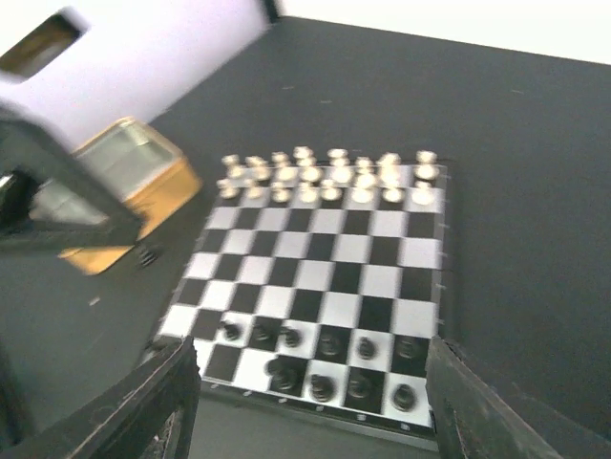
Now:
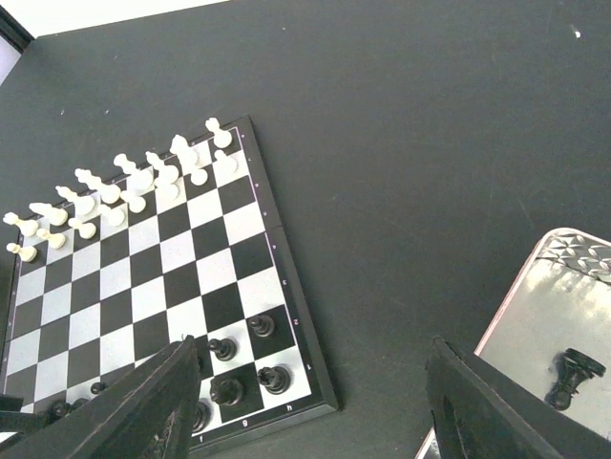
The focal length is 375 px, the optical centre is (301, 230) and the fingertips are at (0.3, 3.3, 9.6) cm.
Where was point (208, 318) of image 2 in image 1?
[361, 317]
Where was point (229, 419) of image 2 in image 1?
[349, 406]
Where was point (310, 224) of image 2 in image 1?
[480, 282]
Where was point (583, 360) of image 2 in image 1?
out of view
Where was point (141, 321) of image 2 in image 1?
[303, 290]
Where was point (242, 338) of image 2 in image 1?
[383, 347]
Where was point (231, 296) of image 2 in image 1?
[388, 309]
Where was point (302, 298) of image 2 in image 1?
[451, 344]
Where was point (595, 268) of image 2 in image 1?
out of view
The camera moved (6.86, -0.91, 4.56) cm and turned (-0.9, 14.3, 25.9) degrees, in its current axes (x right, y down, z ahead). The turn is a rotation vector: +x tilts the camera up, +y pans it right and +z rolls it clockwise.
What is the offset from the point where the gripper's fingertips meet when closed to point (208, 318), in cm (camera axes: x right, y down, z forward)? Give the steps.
Match in image 1: (361, 317)
Lens distortion: small
Without the rotation = (361, 317) rotated by (0.9, -14.3, -25.9) degrees = (300, 296)
Disparity in x = 300 − 208 = 92 px
Pixels from centre = 300 − 301 = -1 px
Depth = (focal length × move right − pixels from centre × move ahead) / disparity = (375 × 6.86 − (-1) × 4.56) / 92 = (2572.5 − (-4.56)) / 92 = 2577.06 / 92 = 28.0 cm
Right of the camera = (x − centre x) × depth / focal length = (208 − 301) × 28.0 / 375 = -6.9 cm
Down from the camera = (y − centre y) × depth / focal length = (318 − 230) × 28.0 / 375 = 6.6 cm
From the fingertips = (right, down, depth) − fingertips = (-6.9, 6.6, 28.0) − (0.3, 3.3, 9.6) = (-7.2, 3.3, 18.4) cm
Would closing now pinch that exact spot? no
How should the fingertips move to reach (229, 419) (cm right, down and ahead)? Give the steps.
Match in image 1: (349, 406)
Lens distortion: small
Without the rotation = (349, 406) rotated by (0.9, -14.3, -25.9) degrees = (327, 378)
Disparity in x = 327 − 229 = 98 px
Pixels from centre = 327 − 301 = 26 px
Depth = (focal length × move right − pixels from centre × move ahead) / disparity = (375 × 6.86 − 26 × 4.56) / 98 = (2572.5 − 118.56) / 98 = 2453.94 / 98 = 25.0 cm
Right of the camera = (x − centre x) × depth / focal length = (229 − 301) × 25.0 / 375 = -4.8 cm
Down from the camera = (y − centre y) × depth / focal length = (419 − 230) × 25.0 / 375 = 12.6 cm
From the fingertips = (right, down, depth) − fingertips = (-4.8, 12.6, 25.0) − (0.3, 3.3, 9.6) = (-5.1, 9.3, 15.4) cm
Would closing now pinch that exact spot? no
